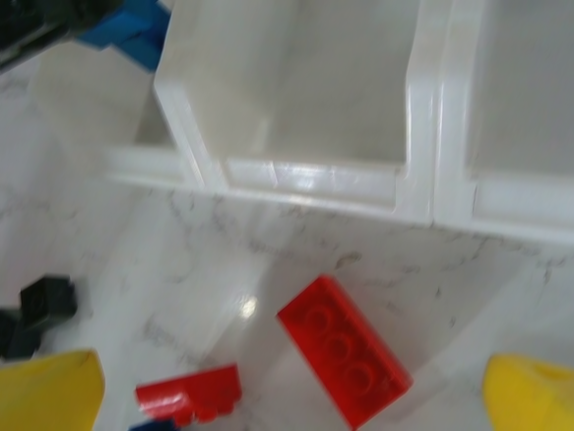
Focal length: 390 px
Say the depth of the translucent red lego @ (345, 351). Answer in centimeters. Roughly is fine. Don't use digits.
eighteen centimetres
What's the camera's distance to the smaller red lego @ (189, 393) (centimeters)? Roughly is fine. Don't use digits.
nineteen centimetres
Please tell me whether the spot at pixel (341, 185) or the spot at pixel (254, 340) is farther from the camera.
the spot at pixel (254, 340)
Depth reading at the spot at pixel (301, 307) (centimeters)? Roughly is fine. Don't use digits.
nineteen centimetres
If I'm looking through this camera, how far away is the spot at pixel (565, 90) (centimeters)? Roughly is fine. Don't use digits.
eighteen centimetres
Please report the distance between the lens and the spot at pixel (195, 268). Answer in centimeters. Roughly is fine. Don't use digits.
twenty-five centimetres
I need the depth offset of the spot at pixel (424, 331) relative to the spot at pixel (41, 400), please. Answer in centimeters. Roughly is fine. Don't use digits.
eleven centimetres
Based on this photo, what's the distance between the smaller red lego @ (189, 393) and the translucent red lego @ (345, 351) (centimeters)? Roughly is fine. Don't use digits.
eight centimetres
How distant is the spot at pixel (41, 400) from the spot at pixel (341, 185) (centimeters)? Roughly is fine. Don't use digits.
fourteen centimetres
